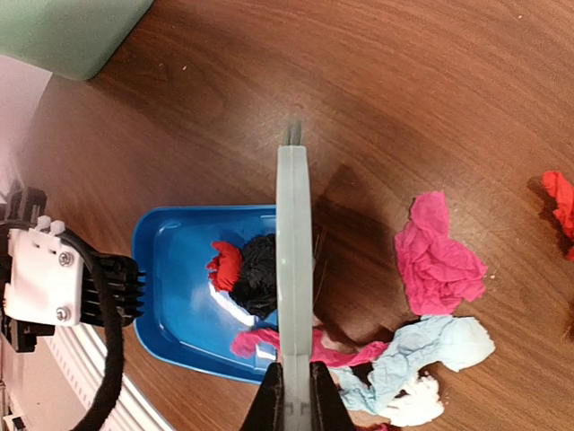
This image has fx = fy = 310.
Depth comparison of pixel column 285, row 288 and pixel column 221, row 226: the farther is pixel column 221, row 226.
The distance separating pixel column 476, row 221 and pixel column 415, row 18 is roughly 15.4 cm.
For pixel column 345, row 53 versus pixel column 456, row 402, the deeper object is pixel column 345, row 53.
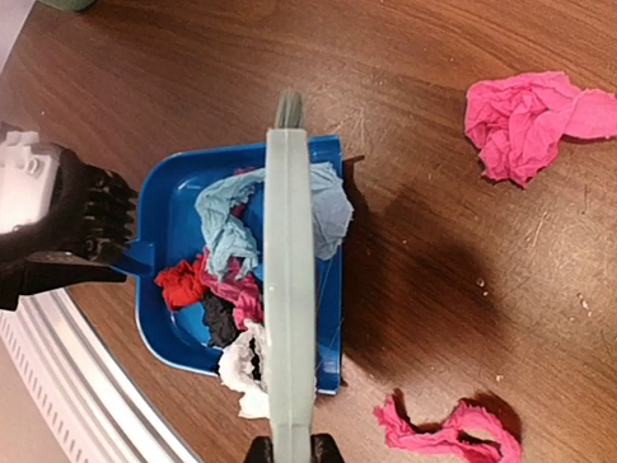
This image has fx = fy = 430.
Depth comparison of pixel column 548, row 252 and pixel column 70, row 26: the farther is pixel column 70, row 26.
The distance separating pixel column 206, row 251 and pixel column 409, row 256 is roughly 10.4 cm.
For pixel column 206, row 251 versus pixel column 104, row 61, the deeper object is pixel column 104, row 61.
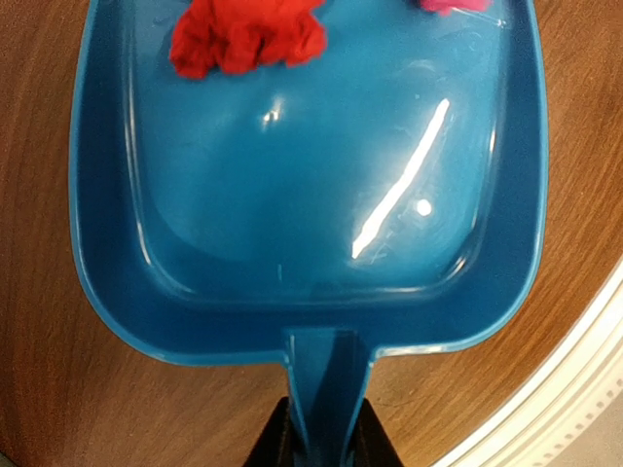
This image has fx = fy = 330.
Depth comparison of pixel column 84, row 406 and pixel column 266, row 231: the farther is pixel column 84, row 406.
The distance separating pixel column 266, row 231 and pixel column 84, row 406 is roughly 13.4 cm.
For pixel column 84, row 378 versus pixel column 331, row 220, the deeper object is pixel column 84, row 378.
